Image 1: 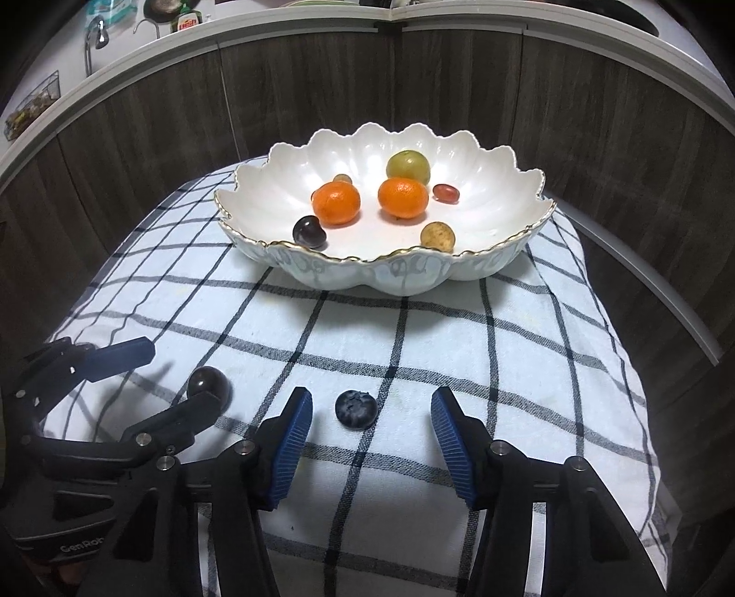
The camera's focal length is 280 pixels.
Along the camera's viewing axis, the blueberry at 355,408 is 13cm out.
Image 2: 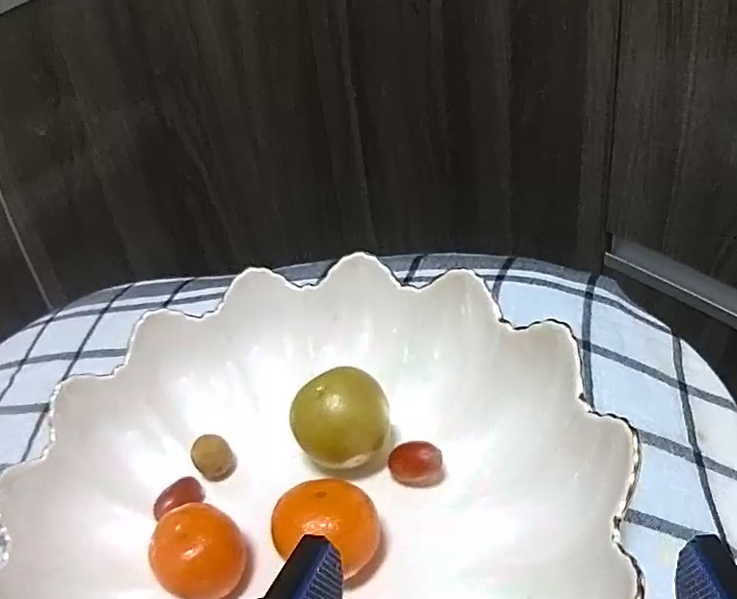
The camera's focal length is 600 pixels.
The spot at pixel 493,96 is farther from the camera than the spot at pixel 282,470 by 26cm.
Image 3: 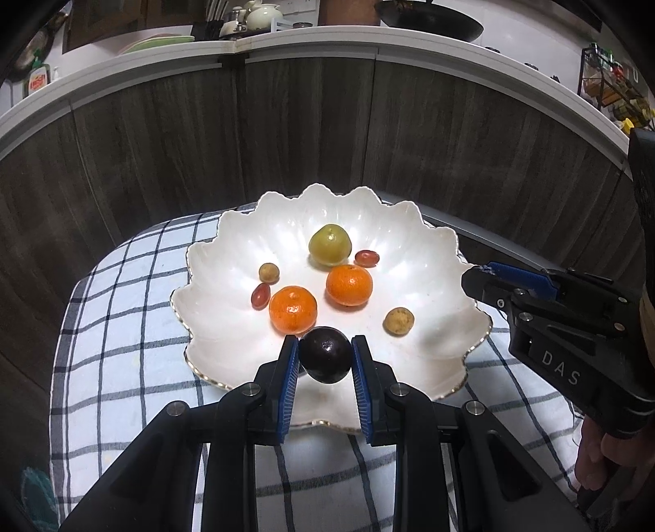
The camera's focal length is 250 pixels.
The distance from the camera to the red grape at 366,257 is 29cm.
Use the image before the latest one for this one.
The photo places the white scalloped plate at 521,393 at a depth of 25cm.
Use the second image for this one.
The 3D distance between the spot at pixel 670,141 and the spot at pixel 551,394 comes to 29cm.
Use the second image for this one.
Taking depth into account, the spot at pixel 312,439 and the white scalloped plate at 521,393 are 10cm apart.
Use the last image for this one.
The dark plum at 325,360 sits 11cm from the camera.
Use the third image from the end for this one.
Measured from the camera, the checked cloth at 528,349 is 16cm away.
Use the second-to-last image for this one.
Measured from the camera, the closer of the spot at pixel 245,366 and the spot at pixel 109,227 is the spot at pixel 245,366.
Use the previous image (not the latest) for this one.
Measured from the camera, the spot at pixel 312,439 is 27cm away.
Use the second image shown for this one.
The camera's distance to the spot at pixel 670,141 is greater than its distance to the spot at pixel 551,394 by 18cm.
